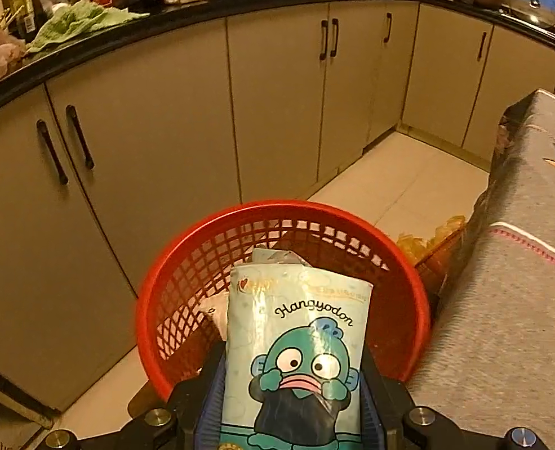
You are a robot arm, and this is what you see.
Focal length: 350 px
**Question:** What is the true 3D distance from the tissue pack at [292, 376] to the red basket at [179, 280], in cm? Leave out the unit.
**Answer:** 20.0

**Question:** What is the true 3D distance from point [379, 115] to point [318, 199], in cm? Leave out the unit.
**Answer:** 49.8

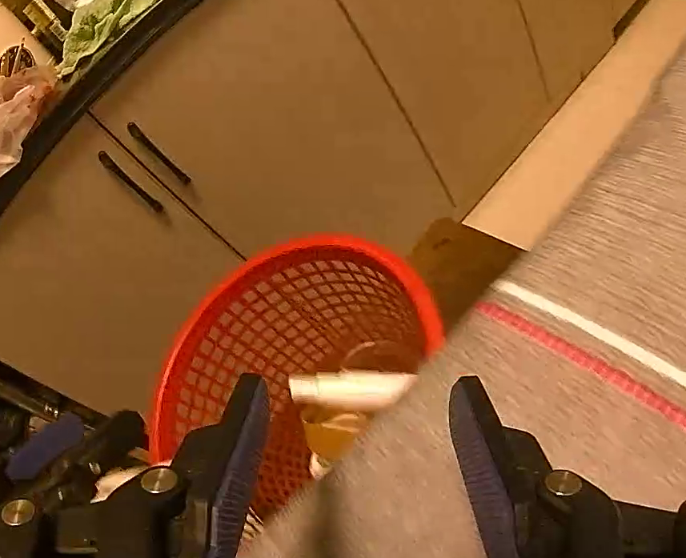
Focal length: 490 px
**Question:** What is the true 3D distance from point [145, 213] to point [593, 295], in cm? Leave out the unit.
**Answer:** 64.4

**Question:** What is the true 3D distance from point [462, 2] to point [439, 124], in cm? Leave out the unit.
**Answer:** 24.4

